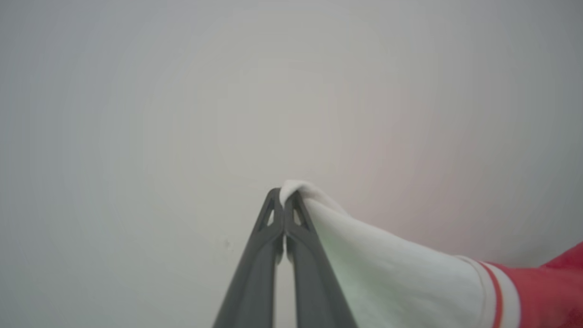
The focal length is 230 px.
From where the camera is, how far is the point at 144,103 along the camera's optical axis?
0.28 m

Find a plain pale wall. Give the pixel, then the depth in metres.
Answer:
[175, 87], 0.287 metres

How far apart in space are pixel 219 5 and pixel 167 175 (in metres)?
0.24

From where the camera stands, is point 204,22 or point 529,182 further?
point 529,182

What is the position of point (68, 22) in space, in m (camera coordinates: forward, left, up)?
(0.281, 0.297, 0.189)

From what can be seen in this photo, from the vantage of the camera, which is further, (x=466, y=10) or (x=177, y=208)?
(x=466, y=10)

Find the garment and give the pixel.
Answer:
[411, 276]

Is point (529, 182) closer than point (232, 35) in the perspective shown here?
No

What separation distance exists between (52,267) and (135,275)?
112 mm

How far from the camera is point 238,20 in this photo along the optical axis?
318 mm

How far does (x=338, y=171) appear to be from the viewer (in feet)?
0.98

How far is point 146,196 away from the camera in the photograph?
27.9cm

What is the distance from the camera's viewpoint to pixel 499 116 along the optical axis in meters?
0.37

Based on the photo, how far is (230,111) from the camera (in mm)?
276

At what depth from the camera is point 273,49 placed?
1.027ft

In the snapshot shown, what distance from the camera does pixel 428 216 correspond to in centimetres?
33.8

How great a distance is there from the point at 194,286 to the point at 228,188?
140mm

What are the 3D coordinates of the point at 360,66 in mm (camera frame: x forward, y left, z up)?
(345, -103, 148)

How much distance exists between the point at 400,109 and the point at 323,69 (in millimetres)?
129
